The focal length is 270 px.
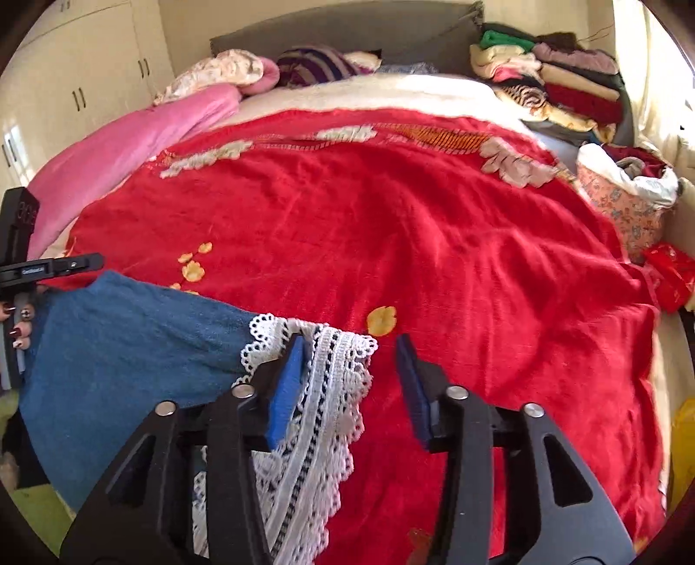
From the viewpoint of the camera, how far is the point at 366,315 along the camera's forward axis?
0.15 meters

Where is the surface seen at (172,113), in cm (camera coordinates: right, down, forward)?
(-59.4, -55.6, 63.4)

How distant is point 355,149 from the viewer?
0.31 m

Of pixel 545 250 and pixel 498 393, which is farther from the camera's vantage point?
pixel 545 250

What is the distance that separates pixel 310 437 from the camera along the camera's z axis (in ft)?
0.31

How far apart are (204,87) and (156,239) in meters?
1.10

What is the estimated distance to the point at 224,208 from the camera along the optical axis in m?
0.26

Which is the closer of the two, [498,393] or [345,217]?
[498,393]

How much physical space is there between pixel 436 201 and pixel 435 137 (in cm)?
17.9

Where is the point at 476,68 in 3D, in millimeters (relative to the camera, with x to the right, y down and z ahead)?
(791, -1279, 1120)

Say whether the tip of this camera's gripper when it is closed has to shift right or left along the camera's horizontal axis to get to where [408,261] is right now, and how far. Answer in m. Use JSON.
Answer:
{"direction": "right", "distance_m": 0.037}

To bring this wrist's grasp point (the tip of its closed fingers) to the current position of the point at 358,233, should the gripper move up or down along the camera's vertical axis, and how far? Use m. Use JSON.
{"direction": "up", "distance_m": 0.071}

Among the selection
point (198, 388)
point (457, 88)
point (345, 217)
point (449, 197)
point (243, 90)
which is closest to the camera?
point (198, 388)

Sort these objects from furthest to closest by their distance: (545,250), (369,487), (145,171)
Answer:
(145,171), (545,250), (369,487)

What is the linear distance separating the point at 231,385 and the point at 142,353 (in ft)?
0.26

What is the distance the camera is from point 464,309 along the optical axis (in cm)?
13.9

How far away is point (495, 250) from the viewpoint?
0.515 feet

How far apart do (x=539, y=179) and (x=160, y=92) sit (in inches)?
59.34

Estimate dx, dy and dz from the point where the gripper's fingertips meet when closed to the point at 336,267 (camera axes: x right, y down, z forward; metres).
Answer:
(-0.009, -0.043, 0.048)

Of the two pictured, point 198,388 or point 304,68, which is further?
point 304,68

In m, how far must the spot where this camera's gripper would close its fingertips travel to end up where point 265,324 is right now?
0.04

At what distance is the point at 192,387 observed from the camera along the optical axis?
117 millimetres

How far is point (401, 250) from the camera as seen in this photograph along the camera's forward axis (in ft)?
0.57

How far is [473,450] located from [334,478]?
65mm

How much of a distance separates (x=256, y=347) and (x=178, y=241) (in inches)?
7.35

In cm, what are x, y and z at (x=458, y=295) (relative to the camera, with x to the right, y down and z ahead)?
(6.3, 1.0, 14.3)

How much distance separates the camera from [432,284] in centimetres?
14.9
